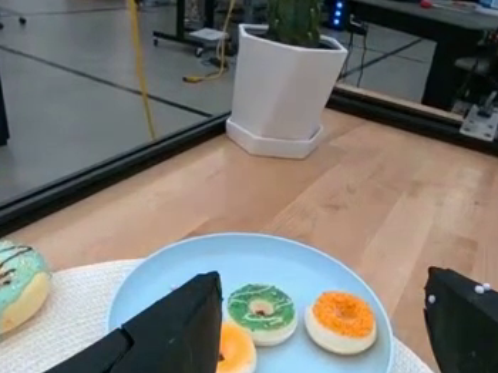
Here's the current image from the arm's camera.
In normalised coordinates running from -1 at the left edge to +1 at the right edge, is the orange donut @ (x=340, y=323)'s horizontal coordinate positive or negative?

Positive.

Could the gripper sweep through the whole right half of the photo and hit the orange donut @ (x=340, y=323)?

Yes.

